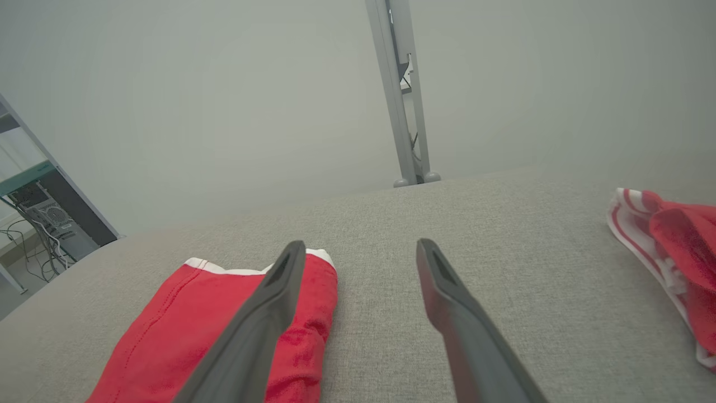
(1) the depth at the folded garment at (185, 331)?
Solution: 19.9 cm
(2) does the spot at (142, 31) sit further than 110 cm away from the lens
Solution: no
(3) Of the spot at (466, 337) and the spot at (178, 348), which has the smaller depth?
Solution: the spot at (466, 337)
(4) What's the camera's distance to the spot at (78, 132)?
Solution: 70.3 cm
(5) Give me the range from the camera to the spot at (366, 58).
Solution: 55.4 cm
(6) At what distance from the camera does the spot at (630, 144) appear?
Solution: 56.5 cm
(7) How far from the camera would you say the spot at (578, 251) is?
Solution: 21.4 cm
